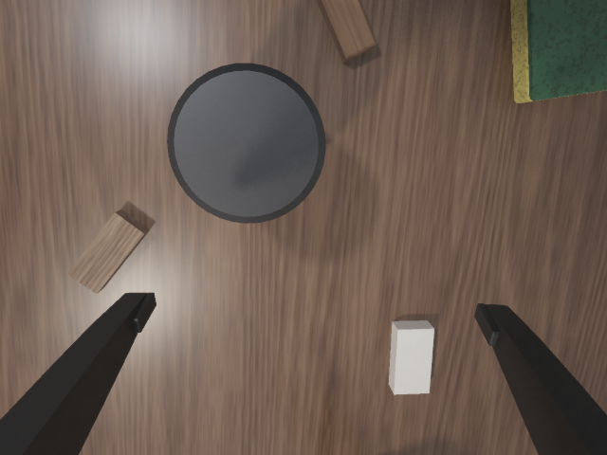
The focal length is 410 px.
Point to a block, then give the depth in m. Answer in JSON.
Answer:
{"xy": [108, 251], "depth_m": 0.288}

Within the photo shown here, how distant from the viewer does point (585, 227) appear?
32.7cm

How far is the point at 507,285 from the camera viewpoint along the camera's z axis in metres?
0.332

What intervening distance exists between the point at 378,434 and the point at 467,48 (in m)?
0.317

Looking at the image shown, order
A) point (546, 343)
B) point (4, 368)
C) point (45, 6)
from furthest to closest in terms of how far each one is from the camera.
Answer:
point (546, 343)
point (4, 368)
point (45, 6)

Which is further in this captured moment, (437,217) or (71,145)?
(437,217)

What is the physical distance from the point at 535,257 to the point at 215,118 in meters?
0.280

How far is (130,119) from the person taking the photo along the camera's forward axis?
0.933 feet

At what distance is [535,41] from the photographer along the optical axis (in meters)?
0.270

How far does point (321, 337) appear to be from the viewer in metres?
0.329

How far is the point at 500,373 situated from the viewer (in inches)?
13.72

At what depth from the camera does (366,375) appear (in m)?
0.339

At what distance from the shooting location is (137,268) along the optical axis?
1.003 feet

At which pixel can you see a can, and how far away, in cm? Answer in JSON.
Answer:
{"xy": [246, 143], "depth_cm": 18.7}

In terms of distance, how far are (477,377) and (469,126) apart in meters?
0.210

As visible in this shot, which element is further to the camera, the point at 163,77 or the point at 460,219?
the point at 460,219

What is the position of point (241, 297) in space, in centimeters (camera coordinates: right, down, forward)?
(-4.8, 5.4, 31.7)

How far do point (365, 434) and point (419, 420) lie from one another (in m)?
0.048

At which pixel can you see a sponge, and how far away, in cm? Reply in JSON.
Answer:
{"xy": [558, 48], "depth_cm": 27.3}

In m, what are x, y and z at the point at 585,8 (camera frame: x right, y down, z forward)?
(0.186, -0.145, 0.269)
